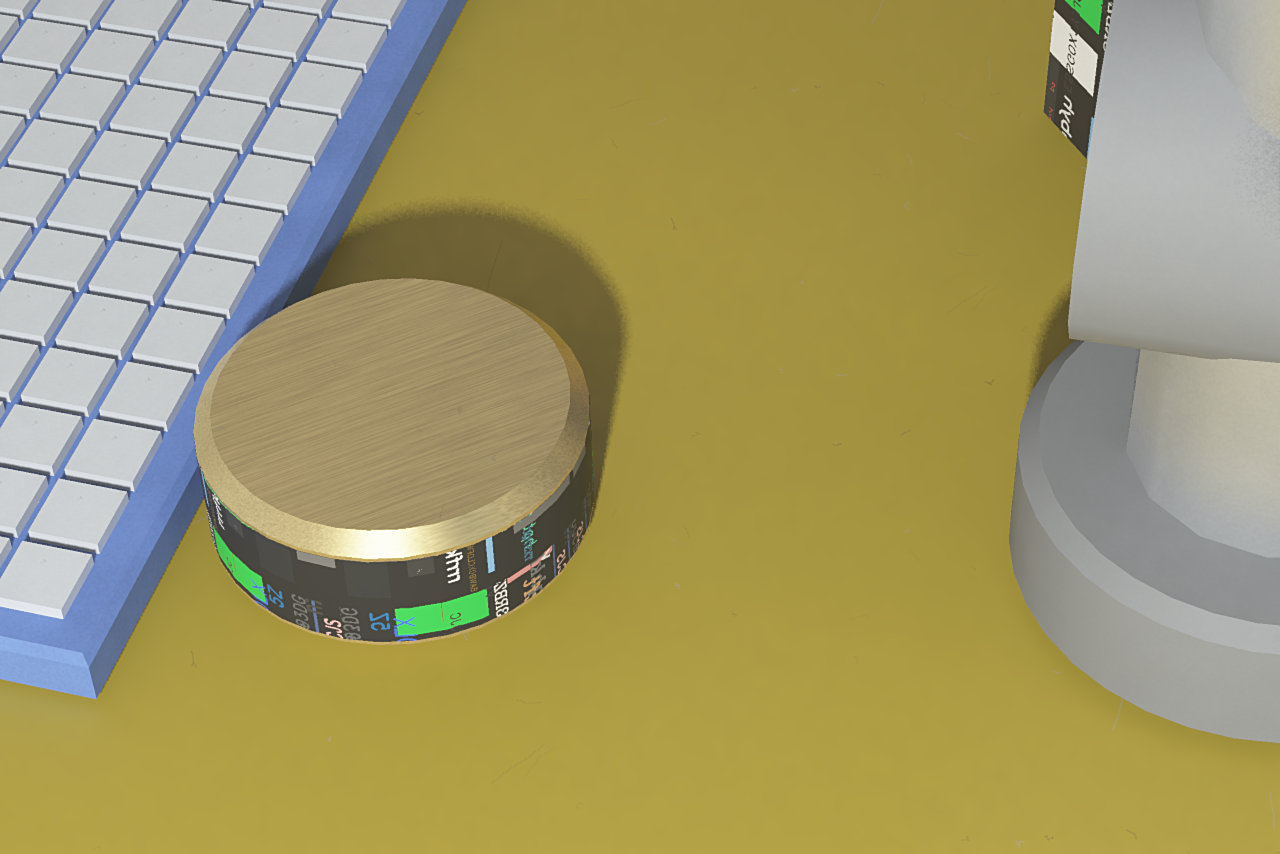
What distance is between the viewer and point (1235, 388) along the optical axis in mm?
531

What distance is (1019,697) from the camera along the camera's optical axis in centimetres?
57.8

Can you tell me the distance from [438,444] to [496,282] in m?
0.10

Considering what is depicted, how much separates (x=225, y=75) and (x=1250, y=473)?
293mm

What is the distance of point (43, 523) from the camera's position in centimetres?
59.5

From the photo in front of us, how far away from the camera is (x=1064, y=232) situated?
0.68 meters

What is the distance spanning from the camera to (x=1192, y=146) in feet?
1.61

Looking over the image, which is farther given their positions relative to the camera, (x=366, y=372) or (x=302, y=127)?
(x=302, y=127)

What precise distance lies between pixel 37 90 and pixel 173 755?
0.21 m

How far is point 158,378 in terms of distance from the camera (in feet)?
2.06

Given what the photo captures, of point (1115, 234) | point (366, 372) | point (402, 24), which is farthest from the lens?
point (402, 24)

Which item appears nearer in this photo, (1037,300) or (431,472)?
(431,472)

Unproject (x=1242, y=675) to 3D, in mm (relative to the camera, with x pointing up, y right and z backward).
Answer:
(-49, 119, -550)

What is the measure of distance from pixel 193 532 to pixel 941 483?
167mm

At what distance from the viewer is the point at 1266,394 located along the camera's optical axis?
0.53m

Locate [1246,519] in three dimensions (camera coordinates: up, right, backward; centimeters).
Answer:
(-1.8, 12.0, -55.2)

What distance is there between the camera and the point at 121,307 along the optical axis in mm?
644

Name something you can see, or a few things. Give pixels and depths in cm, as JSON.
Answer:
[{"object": "can", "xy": [396, 460], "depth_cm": 58.1}]
